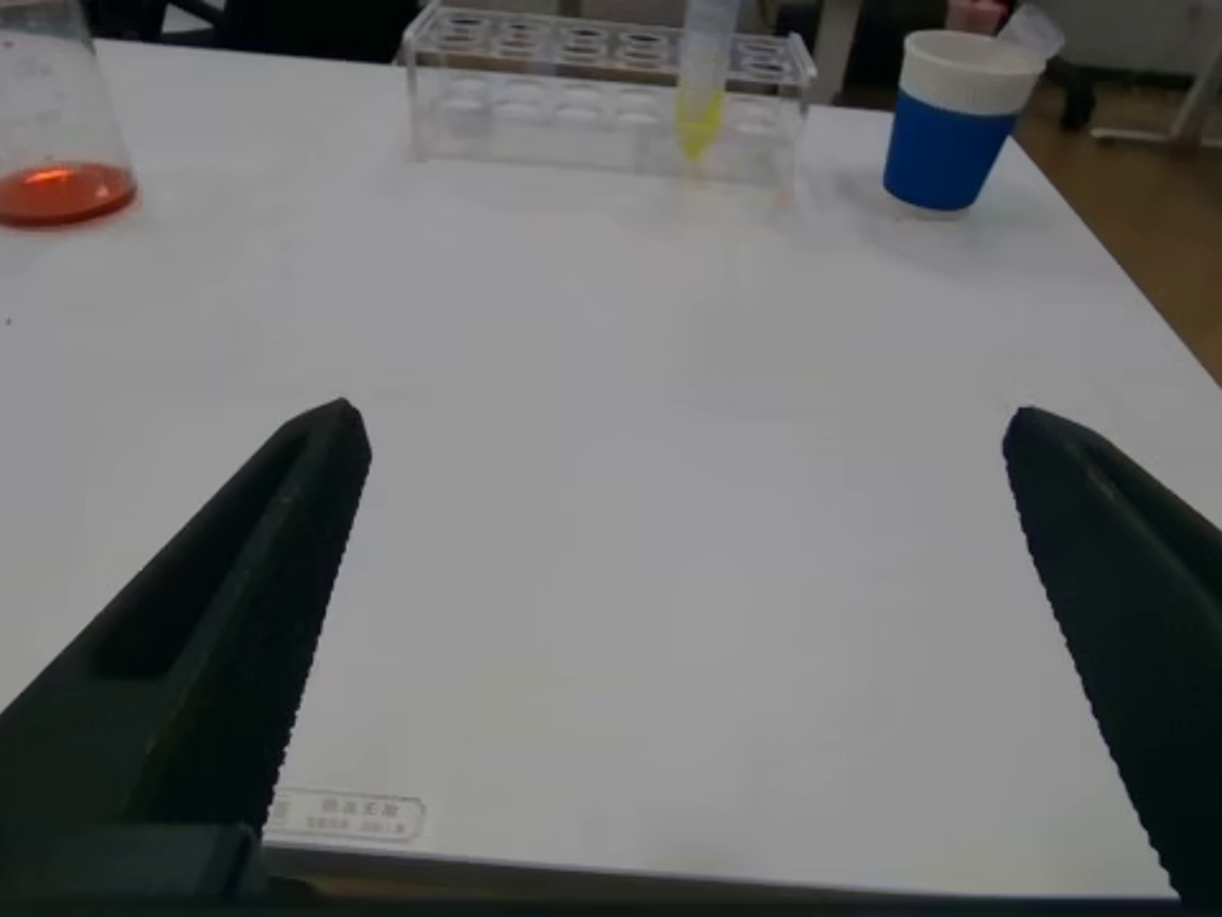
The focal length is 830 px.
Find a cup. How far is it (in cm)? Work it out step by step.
Position in the image: (968, 80)
Edges: (896, 103), (1005, 140)
Size in pixels = sqrt((1005 - 896)**2 + (140 - 103)**2) = 115 px
Physical size ~ 6.5 cm
Distance = focal length * physical size / size in pixels = 830 * 6.5 / 115 = 46.9 cm
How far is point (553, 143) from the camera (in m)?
0.529
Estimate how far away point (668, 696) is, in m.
0.249
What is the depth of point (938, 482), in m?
0.328
